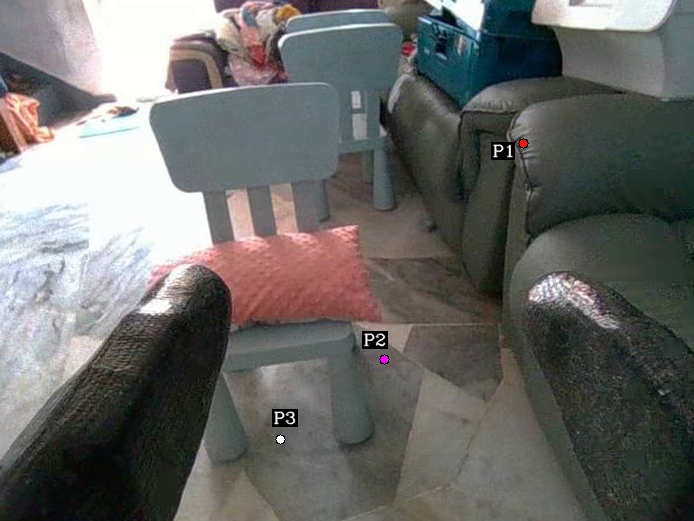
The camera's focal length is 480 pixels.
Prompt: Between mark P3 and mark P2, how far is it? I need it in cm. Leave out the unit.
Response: 31.1

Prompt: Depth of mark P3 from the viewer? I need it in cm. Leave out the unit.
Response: 97.6

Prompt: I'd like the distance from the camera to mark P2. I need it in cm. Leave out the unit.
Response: 114.0

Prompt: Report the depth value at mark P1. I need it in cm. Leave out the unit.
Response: 80.5

